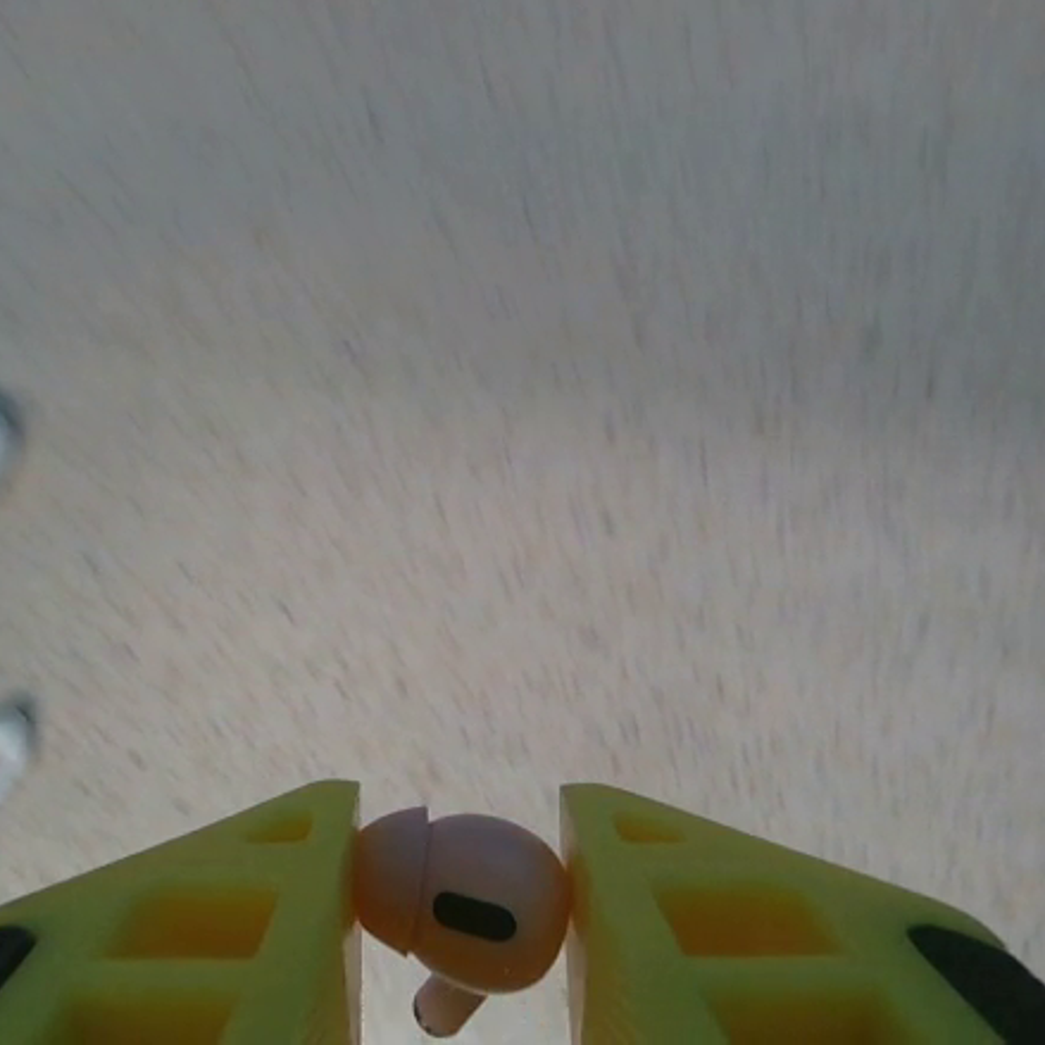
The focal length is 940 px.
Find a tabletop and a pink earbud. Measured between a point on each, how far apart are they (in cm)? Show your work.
Tabletop: pixel (636, 260), depth ≈ 32.7 cm
Pink earbud: pixel (465, 903), depth ≈ 8.3 cm
Difference in the image plane ≈ 13.2 cm
Depth difference = 32.7 − 8.3 = 24.4 cm
Total distance = √(difference in the image plane² + depth difference²) = √(13.2² + 24.4²) = 27.7 cm
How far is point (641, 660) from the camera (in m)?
0.294
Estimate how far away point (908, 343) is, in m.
0.299
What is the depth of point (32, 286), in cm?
38.2
